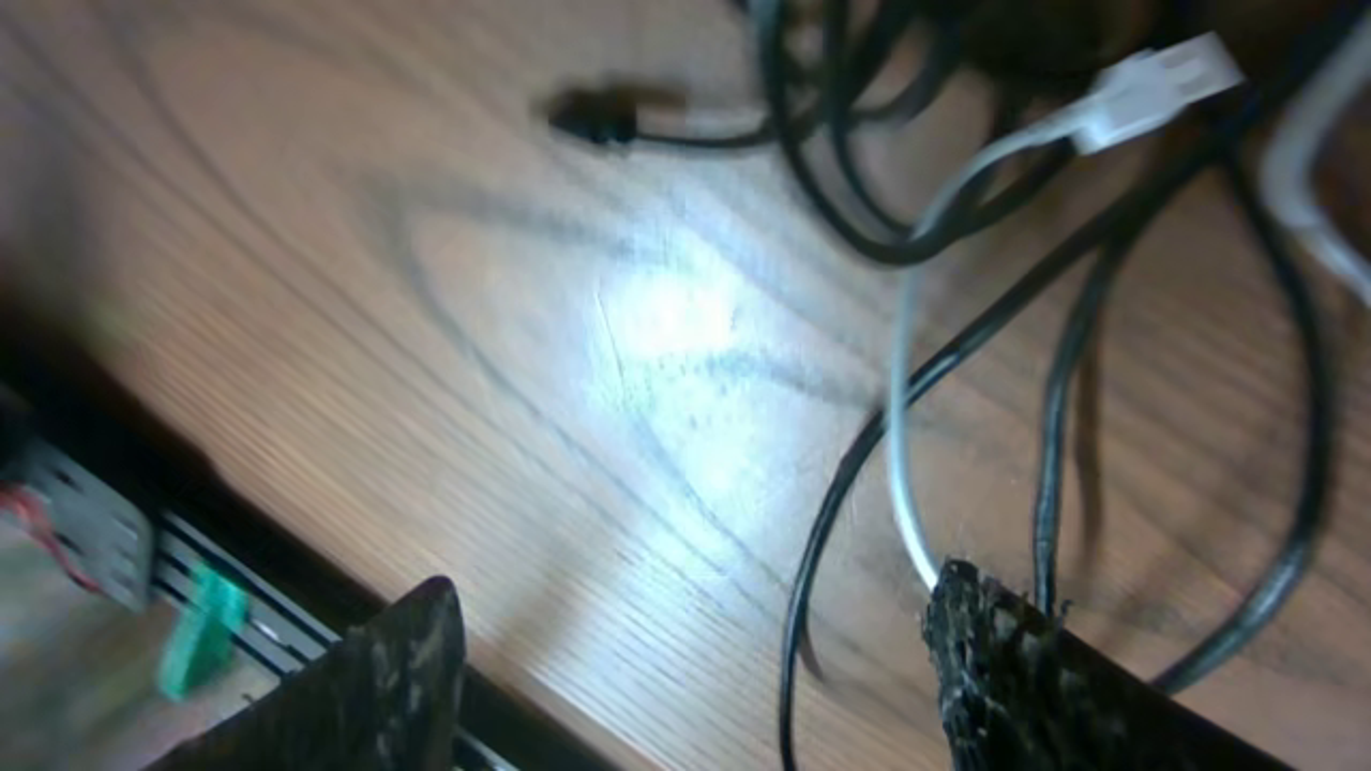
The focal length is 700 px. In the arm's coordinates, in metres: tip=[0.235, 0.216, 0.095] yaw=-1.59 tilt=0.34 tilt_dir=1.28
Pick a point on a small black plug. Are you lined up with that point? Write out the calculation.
Small black plug: at (592, 116)
Going straight down, the gripper lands at: (806, 385)
Error right in the picture ≈ -0.061 m
Error up in the picture ≈ 0.070 m
Picture right, in the arm's axes = (cos(yaw), sin(yaw)) = (cos(-1.59), sin(-1.59)) = (-0.019, -1.000)
Picture up, in the arm's axes = (-sin(yaw), cos(yaw)) = (1.000, -0.019)
Move = error right × picture right + error up × picture up = -0.061 × (-0.019, -1.000) + 0.070 × (1.000, -0.019) = (0.071, 0.060) m
Target = tip + move = (0.235, 0.216) + (0.071, 0.060) = (0.306, 0.276) m
Distance to move = √(0.071² + 0.060²) = 0.093 m
Lined up (within 0.02 m)? 0.093 ≥ 0.02, so no
